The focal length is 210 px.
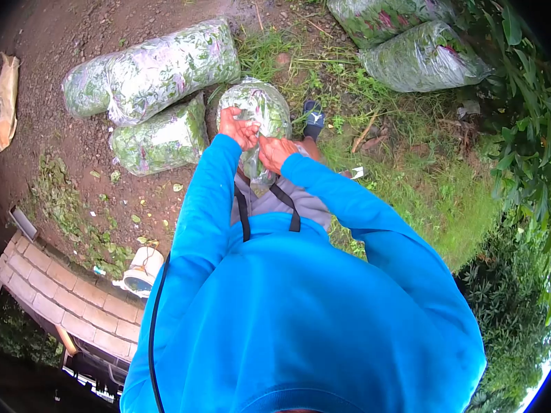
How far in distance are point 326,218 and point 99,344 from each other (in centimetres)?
228.9

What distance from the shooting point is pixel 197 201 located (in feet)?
1.124

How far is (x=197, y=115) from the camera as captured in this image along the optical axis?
842 millimetres

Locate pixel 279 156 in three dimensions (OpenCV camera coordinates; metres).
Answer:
(0.009, -0.118, 0.488)

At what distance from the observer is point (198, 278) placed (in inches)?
10.49

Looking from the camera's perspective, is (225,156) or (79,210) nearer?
(225,156)

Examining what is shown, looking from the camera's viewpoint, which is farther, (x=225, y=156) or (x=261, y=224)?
(x=261, y=224)

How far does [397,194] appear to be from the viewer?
1.377 metres

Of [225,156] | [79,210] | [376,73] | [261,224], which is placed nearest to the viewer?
[225,156]

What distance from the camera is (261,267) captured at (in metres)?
0.281

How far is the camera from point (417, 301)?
0.521 feet

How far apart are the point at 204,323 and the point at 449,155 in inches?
76.81

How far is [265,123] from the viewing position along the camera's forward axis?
0.525 metres

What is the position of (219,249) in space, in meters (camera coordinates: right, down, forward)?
(-0.091, 0.069, 0.331)

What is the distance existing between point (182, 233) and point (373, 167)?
4.082ft

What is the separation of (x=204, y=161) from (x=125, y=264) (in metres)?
1.852

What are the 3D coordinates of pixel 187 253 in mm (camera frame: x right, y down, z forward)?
(-136, 72, 301)

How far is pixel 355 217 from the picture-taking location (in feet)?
1.115

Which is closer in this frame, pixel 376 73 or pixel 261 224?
pixel 261 224

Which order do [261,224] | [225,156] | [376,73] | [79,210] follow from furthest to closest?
[79,210] → [376,73] → [261,224] → [225,156]

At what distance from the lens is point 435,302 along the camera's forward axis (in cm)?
15.0

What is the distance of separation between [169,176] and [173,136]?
0.435 metres

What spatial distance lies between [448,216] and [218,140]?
2.235 metres
